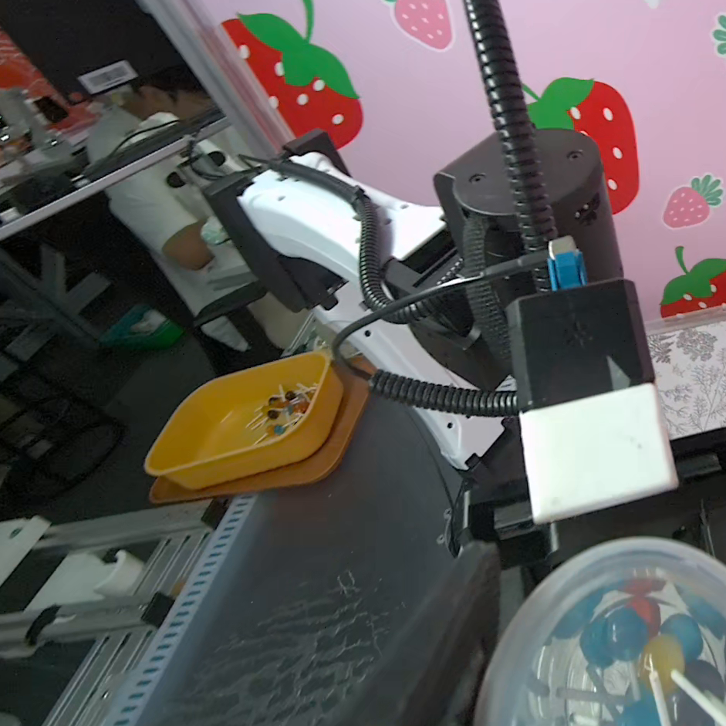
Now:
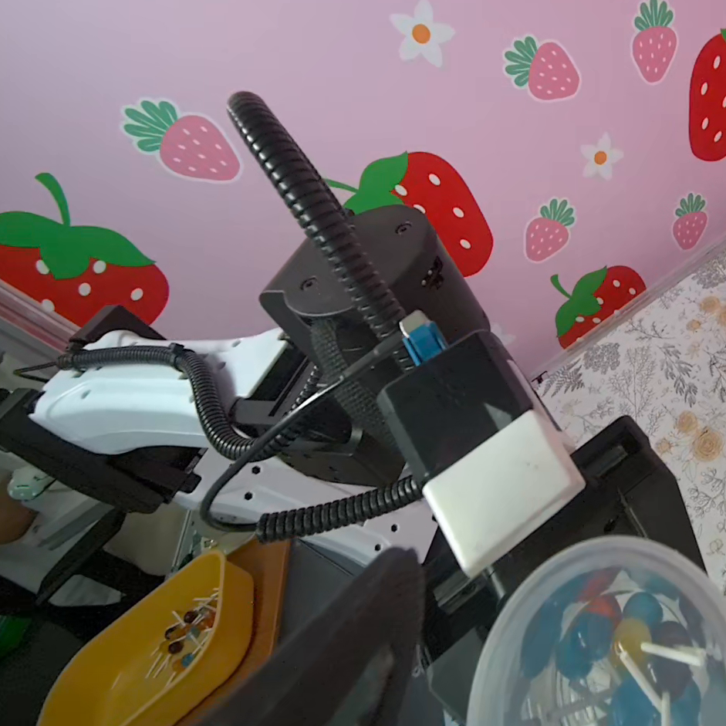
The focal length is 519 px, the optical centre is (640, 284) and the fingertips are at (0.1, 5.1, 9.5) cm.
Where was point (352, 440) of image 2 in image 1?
[470, 337]
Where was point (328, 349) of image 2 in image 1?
[474, 246]
